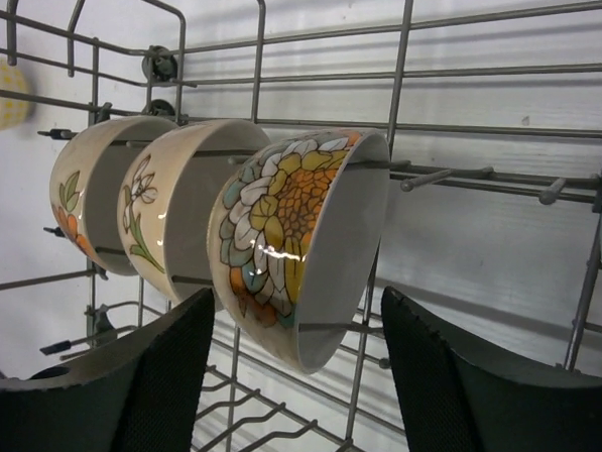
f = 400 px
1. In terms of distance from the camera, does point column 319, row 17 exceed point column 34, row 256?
No
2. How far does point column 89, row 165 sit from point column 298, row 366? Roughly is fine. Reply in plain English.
Straight line: 17 centimeters.
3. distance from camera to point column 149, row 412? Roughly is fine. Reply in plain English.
Estimated at 8 centimeters.
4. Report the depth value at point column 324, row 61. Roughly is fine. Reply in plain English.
It's 29 centimeters away.
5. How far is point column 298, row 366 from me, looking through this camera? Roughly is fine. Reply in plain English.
That's 15 centimeters.
